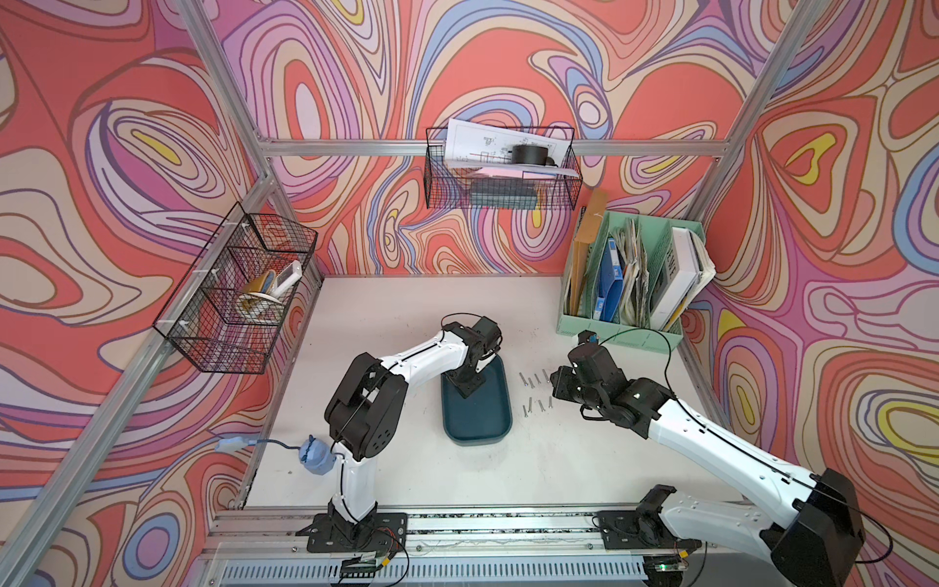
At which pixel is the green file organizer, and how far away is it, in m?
(608, 294), 0.956 m
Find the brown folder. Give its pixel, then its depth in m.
(592, 214), 0.894 m
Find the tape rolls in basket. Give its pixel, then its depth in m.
(266, 286), 0.764 m
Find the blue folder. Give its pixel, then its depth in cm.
(613, 278), 91.9 cm
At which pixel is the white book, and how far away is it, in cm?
(684, 268), 87.3 cm
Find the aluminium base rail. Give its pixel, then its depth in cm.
(541, 548), 74.0 cm
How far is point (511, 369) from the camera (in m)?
0.998
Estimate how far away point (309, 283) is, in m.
1.225
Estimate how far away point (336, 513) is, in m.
0.640
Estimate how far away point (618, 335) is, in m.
0.721
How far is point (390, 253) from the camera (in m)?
1.195
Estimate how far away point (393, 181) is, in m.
1.000
